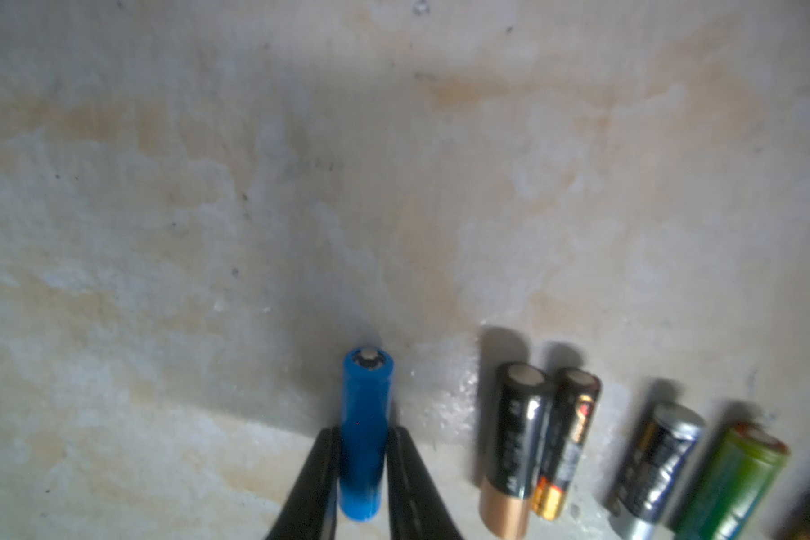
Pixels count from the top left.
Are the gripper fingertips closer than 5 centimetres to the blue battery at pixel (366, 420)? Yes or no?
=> Yes.
